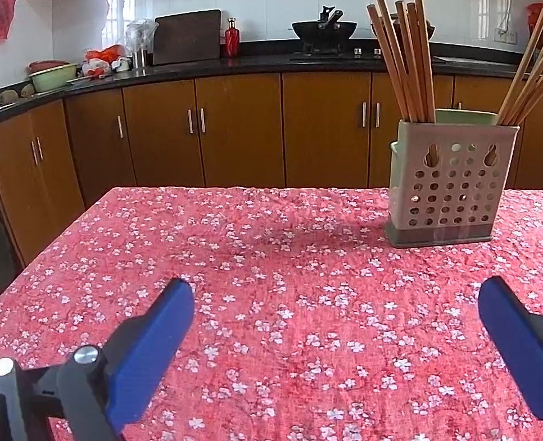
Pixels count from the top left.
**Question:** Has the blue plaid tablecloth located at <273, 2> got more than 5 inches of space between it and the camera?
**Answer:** I can't see the blue plaid tablecloth here.

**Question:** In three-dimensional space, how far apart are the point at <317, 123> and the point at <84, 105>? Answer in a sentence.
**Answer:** It's about 46.0 inches.

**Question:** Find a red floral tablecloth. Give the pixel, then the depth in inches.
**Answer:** <317, 382>, 9.0 inches

